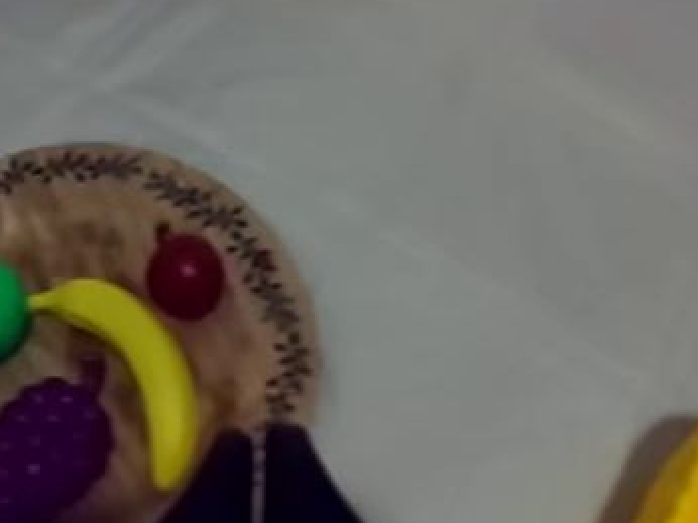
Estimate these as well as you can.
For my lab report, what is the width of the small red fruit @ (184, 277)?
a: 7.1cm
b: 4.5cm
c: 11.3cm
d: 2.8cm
b
